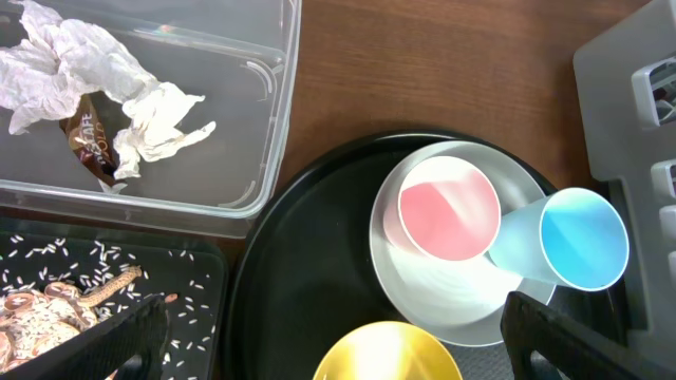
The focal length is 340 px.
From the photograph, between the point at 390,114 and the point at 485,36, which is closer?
the point at 390,114

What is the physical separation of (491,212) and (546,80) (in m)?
0.230

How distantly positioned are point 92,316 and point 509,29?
51.5 centimetres

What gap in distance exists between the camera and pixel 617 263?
253mm

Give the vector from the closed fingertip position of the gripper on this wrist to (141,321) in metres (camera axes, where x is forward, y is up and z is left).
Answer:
(-0.014, 0.002, 0.046)

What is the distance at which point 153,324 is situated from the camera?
8.7 cm

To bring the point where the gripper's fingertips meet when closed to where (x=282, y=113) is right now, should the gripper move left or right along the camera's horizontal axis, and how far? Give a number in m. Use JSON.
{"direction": "left", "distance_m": 0.036}

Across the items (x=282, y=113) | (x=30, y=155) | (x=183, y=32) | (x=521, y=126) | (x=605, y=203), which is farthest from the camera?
(x=521, y=126)

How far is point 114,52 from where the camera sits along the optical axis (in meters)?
0.302

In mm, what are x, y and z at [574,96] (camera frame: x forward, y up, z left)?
(399, 111, -277)

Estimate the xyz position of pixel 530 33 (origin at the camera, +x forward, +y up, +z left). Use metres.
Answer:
(0.412, 0.191, -0.233)

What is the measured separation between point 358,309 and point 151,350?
0.780 feet

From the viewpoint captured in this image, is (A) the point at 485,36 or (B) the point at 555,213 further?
(A) the point at 485,36

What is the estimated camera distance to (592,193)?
10.38 inches

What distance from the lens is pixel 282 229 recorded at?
308 millimetres

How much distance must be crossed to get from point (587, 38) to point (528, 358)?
488 millimetres

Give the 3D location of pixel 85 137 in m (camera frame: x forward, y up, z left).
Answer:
(0.270, 0.042, 0.202)

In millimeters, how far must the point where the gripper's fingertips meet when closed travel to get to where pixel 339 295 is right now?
218

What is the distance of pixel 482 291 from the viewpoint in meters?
0.321

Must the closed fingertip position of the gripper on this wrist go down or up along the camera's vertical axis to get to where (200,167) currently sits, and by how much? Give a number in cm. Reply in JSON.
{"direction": "up", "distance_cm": 5.5}

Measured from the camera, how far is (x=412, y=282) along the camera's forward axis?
31.4cm

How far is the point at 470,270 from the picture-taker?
32.4 cm

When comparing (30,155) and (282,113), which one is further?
(30,155)

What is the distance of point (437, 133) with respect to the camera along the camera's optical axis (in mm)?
336

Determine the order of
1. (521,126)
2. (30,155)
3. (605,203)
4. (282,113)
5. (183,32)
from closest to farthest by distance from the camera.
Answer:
(282,113)
(605,203)
(30,155)
(183,32)
(521,126)

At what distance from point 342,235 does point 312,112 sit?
12.7 cm

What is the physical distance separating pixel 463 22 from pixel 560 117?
157 mm
